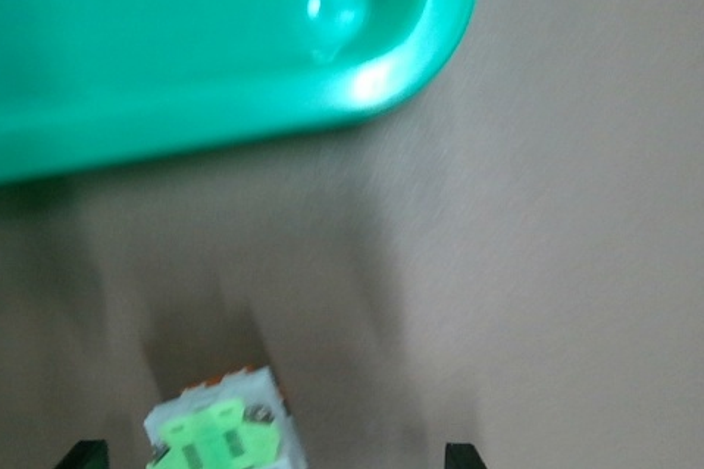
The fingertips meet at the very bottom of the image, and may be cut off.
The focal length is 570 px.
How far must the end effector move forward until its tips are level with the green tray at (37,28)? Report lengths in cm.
0.5 centimeters
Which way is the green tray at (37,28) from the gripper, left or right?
Left
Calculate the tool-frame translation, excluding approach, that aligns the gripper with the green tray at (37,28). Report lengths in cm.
Left: 6.8 centimeters, up: 12.2 centimeters
